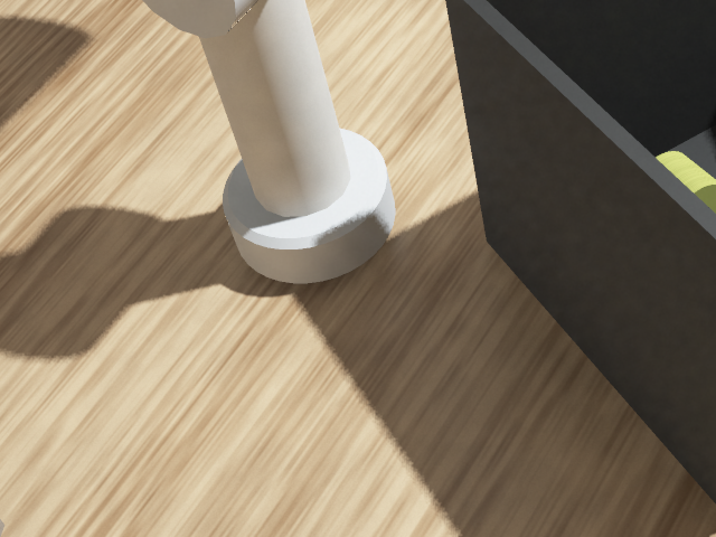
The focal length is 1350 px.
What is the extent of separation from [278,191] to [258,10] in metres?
0.113

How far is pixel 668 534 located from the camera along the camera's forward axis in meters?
0.574

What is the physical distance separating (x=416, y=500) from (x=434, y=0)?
0.352 metres

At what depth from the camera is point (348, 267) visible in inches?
27.36

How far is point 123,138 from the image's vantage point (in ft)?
2.636

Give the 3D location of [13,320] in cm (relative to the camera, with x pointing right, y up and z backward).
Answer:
(-18.5, -2.8, -72.4)

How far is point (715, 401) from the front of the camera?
52.4cm

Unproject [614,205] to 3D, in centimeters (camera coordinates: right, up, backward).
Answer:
(9.9, 2.4, -52.0)

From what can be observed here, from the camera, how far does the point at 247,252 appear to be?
700 mm

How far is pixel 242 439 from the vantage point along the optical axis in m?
0.647

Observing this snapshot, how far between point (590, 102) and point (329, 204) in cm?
20.7

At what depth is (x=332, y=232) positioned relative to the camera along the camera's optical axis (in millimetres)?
677

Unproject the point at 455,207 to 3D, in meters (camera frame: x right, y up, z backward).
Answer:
(0.052, 0.032, -0.718)

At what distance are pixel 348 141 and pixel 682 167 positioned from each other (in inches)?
7.34

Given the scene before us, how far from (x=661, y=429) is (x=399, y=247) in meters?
0.178

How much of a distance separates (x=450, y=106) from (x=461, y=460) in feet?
0.774

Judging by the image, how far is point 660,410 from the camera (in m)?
0.584

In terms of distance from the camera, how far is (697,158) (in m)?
0.705
